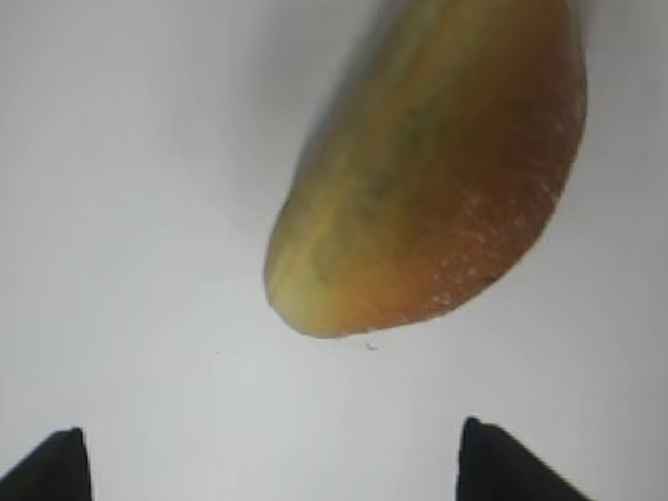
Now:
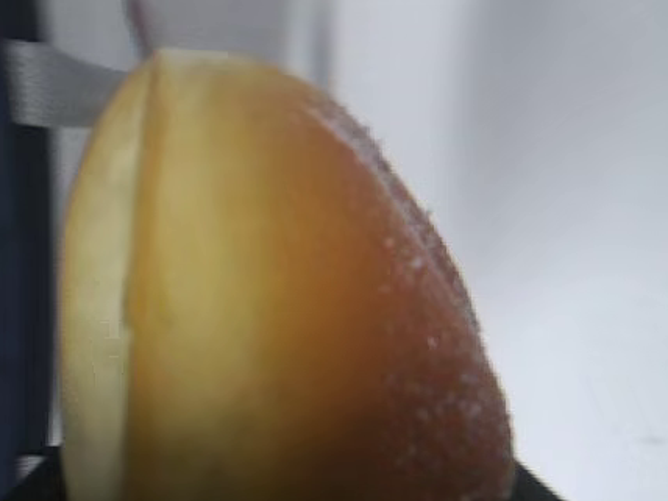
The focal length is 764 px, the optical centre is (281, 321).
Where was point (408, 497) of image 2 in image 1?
moved
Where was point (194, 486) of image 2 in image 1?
moved
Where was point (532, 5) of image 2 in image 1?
out of view
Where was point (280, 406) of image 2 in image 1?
moved
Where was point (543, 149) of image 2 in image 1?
out of view
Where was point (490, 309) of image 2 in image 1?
out of view
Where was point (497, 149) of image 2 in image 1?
out of view
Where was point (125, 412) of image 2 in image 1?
moved
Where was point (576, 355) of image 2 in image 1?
out of view
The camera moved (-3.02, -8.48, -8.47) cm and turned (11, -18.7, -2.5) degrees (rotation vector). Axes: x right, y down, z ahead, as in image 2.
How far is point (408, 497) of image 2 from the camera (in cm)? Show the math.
In image 1: it moved, so can't triangulate
Depth by eye: about 8.3 cm
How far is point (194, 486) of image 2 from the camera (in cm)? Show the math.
In image 1: it moved, so can't triangulate
Depth by eye: about 7.6 cm
